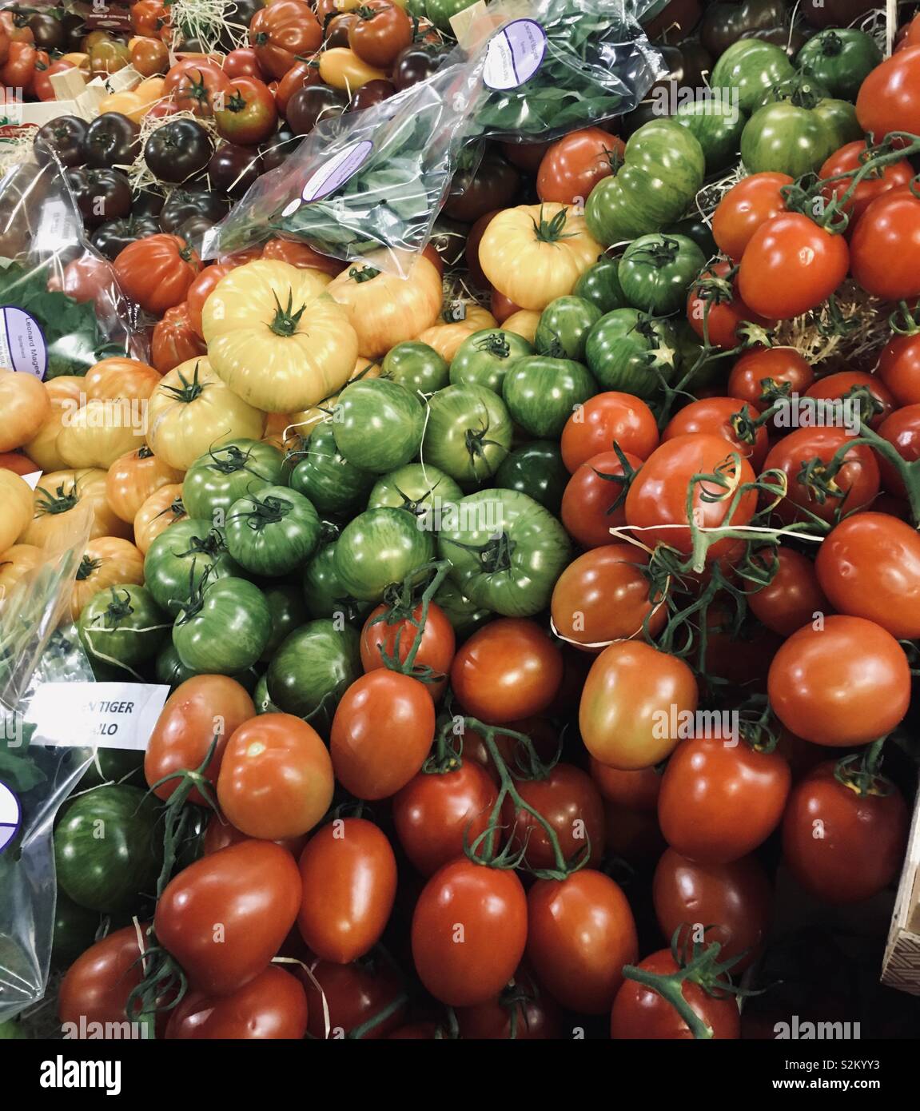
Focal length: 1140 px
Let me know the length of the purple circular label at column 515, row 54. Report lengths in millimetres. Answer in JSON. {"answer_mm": 56}
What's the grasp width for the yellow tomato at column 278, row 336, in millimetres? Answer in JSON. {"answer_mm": 92}
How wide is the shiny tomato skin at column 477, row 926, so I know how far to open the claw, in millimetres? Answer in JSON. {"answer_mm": 48}
